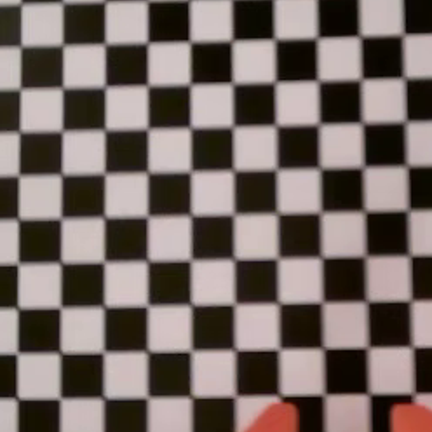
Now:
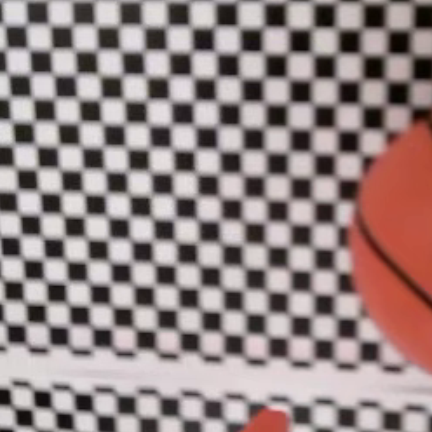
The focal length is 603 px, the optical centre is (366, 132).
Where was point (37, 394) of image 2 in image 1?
out of view
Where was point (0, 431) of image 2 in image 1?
out of view
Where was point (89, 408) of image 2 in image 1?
out of view
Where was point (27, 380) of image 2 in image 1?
out of view
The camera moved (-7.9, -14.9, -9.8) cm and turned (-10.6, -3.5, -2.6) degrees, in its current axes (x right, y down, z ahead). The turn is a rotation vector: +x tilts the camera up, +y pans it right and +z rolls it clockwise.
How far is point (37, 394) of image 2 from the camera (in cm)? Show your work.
Match in image 1: out of view, so can't triangulate
Depth by eye: about 17.9 cm
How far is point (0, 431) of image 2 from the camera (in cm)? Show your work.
Match in image 1: out of view, so can't triangulate
Depth by eye: about 18.2 cm
